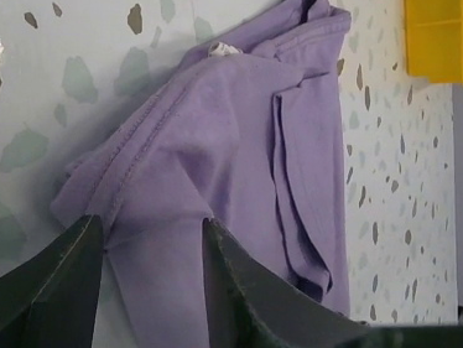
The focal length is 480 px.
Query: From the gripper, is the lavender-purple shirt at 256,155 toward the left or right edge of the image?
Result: right
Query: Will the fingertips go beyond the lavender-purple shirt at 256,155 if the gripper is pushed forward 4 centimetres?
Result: no
